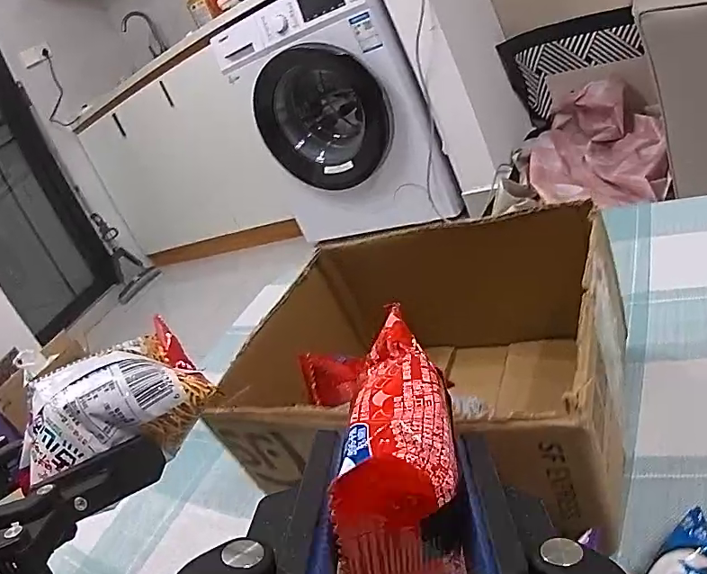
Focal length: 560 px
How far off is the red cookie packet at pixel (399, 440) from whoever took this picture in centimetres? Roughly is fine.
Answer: The z-distance from the camera to the red cookie packet at pixel (399, 440) is 10 cm.
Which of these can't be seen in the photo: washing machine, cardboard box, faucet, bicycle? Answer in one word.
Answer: Bicycle
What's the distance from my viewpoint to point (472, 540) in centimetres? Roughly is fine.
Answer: The z-distance from the camera to point (472, 540) is 8 cm.
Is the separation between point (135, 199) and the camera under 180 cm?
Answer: no
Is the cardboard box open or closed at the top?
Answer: The cardboard box is open at the top.
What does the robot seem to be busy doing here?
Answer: It seems to be moving packaged snacks into or out of a cardboard box.
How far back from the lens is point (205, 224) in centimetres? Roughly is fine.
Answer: From the lens, point (205, 224) is about 281 cm away.
